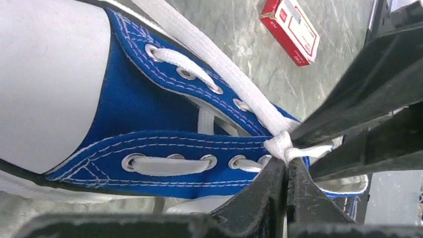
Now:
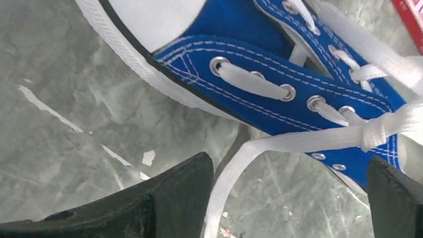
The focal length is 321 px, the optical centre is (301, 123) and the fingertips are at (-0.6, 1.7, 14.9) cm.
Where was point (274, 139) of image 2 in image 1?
[195, 201]
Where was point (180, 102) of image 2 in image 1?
[81, 202]
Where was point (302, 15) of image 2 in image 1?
[200, 78]
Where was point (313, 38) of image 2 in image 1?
[220, 99]
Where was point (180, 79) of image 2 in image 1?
[84, 187]
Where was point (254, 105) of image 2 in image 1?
[176, 183]
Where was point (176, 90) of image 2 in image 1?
[76, 196]
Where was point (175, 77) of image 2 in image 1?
[78, 187]
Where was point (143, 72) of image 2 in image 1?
[28, 192]
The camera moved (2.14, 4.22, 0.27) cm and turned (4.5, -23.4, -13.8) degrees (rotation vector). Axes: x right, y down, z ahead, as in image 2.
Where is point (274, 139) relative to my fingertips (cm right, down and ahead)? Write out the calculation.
In image 1: (195, 201)
Lens distortion: small
With the camera's turn undone = (195, 201) rotated by (-4.5, 23.4, 13.8) degrees = (310, 212)
Disparity in y = 212 - 139 = 73 px
Pixels from centre = 212 - 123 = 89 px
Depth = (focal length · move down - pixels from centre · move ahead) / disparity = (321 · 4.22 - 89 · 0.27) / 73 = (1354.62 - 24.03) / 73 = 1330.59 / 73 = 18.2 cm
Right of the camera = (x - centre x) · depth / focal length = (274 - 301) · 18.2 / 321 = -1.5 cm
Down from the camera = (y - centre y) · depth / focal length = (139 - 123) · 18.2 / 321 = 0.9 cm
From the fingertips = (right, down, depth) - fingertips = (-1.5, 0.9, 18.2) - (-0.6, 1.7, 14.9) = (-0.9, -0.8, 3.3) cm
If I closed now, would that point be between the fingertips? no
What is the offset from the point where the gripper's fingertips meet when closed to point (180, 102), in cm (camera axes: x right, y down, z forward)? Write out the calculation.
In image 1: (81, 202)
Lens distortion: small
With the camera's turn undone = (81, 202) rotated by (-4.5, 23.4, 13.8) degrees = (223, 181)
Disparity in y = 181 - 102 = 79 px
Pixels from centre = 181 - 123 = 58 px
Depth = (focal length · move down - pixels from centre · move ahead) / disparity = (321 · 4.22 - 58 · 0.27) / 79 = (1354.62 - 15.66) / 79 = 1338.96 / 79 = 16.9 cm
Right of the camera = (x - centre x) · depth / focal length = (180 - 301) · 16.9 / 321 = -6.4 cm
Down from the camera = (y - centre y) · depth / focal length = (102 - 123) · 16.9 / 321 = -1.1 cm
From the fingertips = (right, down, depth) - fingertips = (-6.4, -1.1, 16.9) - (-0.6, 1.7, 14.9) = (-5.8, -2.8, 2.0) cm
If I closed now, would that point be between the fingertips? no
